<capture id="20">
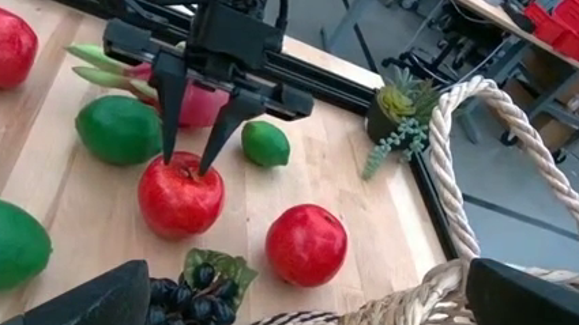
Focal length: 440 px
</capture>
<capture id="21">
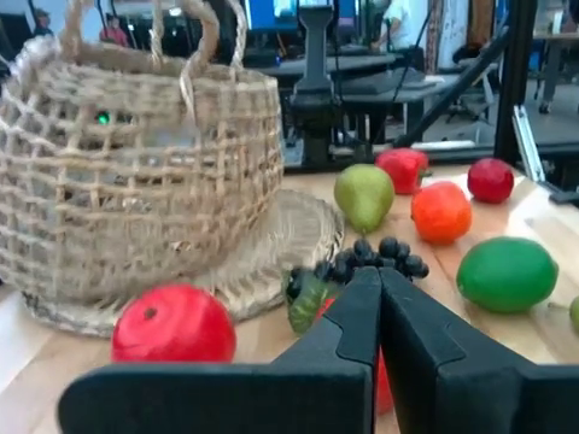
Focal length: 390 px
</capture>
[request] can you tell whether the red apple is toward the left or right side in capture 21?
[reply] right
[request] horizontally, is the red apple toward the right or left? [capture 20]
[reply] left
